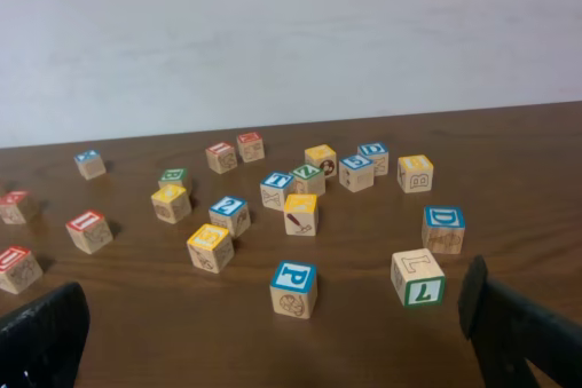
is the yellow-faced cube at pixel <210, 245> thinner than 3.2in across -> yes
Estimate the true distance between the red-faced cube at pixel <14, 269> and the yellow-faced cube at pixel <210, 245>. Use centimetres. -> roughly 18.7cm
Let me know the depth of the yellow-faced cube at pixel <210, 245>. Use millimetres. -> roughly 332mm
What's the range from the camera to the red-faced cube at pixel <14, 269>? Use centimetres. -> roughly 34.3cm
